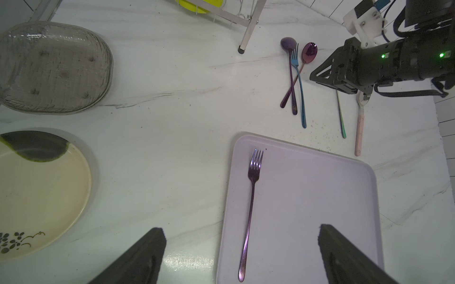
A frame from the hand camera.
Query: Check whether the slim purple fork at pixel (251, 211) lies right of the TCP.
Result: Yes.
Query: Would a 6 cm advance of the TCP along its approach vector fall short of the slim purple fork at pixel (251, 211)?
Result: Yes.
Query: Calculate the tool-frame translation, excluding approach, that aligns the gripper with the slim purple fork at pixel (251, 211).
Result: Right by 3.6 cm / down by 15.5 cm.
